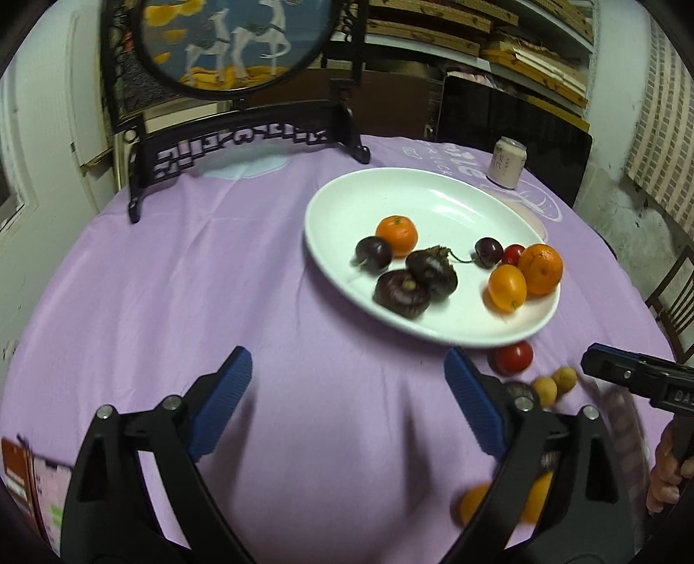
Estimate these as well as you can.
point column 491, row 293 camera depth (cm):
19.4
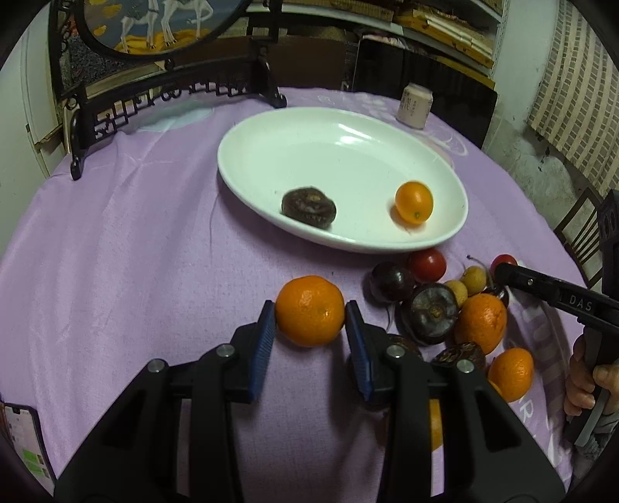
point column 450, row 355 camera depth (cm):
10.7
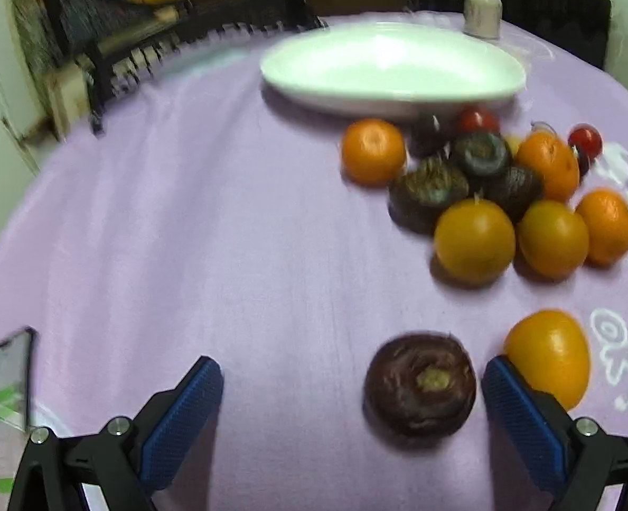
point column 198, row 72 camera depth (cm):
42.5
